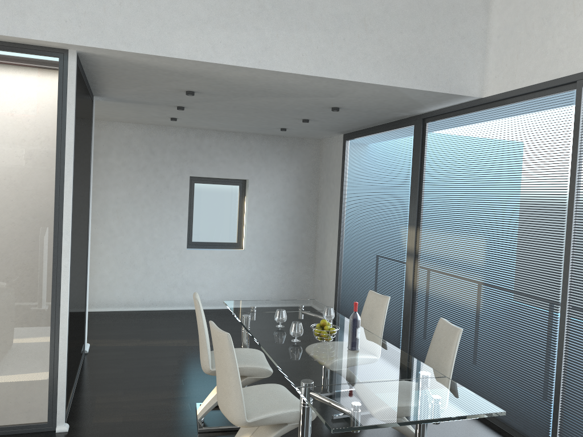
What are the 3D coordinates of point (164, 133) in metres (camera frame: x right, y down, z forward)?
(-1.85, -1.24, 7.35)

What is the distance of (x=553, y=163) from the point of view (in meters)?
3.63

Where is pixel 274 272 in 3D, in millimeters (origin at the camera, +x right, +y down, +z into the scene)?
(-265, 850, 7973)

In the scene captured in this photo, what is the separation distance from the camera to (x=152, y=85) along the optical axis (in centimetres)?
454

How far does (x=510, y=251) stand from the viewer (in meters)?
4.03

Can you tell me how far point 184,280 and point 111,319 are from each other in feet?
3.97

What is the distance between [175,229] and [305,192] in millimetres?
2104

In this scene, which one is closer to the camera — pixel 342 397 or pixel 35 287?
pixel 342 397

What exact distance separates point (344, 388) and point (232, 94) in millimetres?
3042

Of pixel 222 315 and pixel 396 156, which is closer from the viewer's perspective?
pixel 396 156

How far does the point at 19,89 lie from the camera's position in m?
3.43

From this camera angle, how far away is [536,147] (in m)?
3.82

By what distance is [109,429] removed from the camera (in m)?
3.68

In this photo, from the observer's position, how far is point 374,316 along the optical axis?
4.30m

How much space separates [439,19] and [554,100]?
118cm

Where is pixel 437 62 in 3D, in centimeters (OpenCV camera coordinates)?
(122, -130, 423)

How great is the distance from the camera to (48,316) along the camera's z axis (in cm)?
356

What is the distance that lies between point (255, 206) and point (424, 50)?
4.17 meters

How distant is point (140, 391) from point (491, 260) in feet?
10.5

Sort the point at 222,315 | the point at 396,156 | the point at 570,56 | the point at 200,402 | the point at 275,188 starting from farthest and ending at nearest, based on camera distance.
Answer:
the point at 275,188
the point at 222,315
the point at 396,156
the point at 200,402
the point at 570,56

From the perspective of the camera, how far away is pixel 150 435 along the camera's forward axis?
362 cm

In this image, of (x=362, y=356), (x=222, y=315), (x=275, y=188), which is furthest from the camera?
(x=275, y=188)

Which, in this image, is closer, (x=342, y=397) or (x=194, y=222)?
(x=342, y=397)
